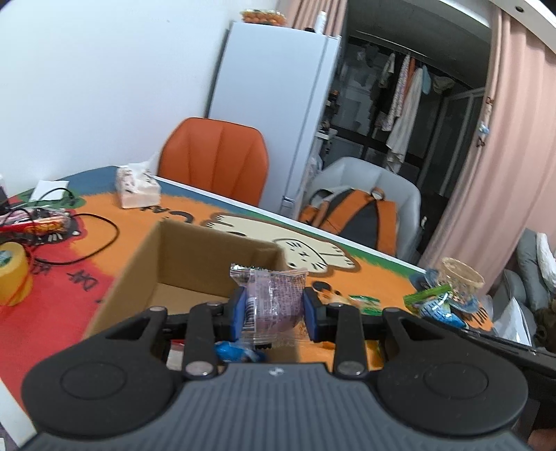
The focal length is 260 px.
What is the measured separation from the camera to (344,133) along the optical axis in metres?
3.096

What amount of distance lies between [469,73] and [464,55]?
1.050 ft

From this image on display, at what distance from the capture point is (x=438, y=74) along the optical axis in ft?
7.121

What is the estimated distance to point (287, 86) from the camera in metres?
1.063

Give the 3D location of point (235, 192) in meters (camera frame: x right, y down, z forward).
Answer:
(-0.184, -0.177, 1.158)

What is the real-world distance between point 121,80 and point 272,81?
686 millimetres

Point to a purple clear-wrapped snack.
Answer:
(274,302)

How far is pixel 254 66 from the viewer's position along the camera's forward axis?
3.434 feet

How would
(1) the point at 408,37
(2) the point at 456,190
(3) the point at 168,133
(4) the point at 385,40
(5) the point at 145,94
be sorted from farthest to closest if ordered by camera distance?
1. (4) the point at 385,40
2. (1) the point at 408,37
3. (2) the point at 456,190
4. (3) the point at 168,133
5. (5) the point at 145,94

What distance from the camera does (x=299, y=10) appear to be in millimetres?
1223

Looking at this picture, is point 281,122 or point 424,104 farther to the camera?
point 424,104

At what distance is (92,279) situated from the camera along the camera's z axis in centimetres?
29.9

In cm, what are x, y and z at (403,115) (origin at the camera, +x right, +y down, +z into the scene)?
(127.6, -116.6, 217.9)

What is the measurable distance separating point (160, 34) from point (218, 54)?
0.451m

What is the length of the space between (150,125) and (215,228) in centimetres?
64.2

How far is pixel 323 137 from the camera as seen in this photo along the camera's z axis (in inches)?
74.74

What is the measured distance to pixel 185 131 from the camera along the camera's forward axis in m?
1.045

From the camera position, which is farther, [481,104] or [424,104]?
[424,104]
